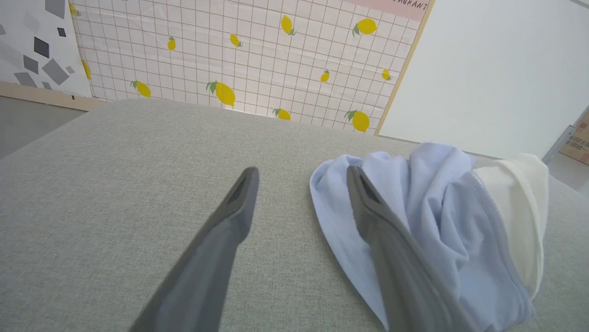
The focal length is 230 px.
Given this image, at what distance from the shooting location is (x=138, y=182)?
0.787ft

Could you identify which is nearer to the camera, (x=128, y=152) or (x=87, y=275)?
(x=87, y=275)

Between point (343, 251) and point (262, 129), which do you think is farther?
point (262, 129)

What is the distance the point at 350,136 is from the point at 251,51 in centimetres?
60.6

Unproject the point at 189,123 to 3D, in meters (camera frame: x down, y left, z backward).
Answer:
(-0.055, 0.169, -0.366)

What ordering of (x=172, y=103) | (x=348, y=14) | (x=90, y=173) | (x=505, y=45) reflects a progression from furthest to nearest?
(x=505, y=45), (x=348, y=14), (x=172, y=103), (x=90, y=173)

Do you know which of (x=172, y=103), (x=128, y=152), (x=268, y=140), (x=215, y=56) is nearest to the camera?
(x=128, y=152)

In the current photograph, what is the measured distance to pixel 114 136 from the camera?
12.03 inches

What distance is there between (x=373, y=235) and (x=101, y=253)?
0.695 ft

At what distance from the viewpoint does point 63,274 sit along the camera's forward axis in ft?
0.513

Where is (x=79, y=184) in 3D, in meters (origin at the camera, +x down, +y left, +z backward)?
(0.028, 0.223, -0.227)

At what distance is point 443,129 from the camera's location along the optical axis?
1.190 metres

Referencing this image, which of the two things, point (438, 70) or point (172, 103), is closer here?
point (172, 103)

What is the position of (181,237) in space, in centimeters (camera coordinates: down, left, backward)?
(7.1, 9.9, -19.8)

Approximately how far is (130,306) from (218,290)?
0.462ft

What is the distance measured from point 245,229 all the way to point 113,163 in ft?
0.857

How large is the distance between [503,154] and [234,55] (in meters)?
1.506

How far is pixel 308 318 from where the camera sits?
0.165 meters

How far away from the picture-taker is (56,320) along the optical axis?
0.135 meters

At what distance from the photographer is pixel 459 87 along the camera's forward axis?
106.5 cm

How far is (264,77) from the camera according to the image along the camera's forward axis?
35.53 inches

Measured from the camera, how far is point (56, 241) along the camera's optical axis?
17.5 centimetres

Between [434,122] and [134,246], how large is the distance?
1.343m
